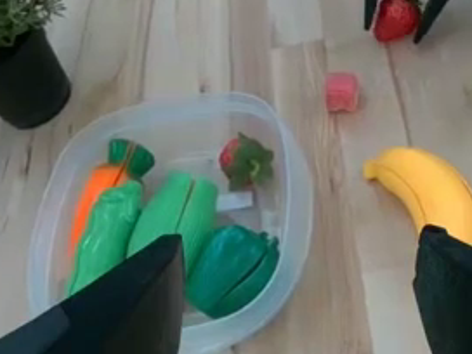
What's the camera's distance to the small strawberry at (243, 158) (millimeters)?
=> 359
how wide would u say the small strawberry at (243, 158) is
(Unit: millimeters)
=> 34
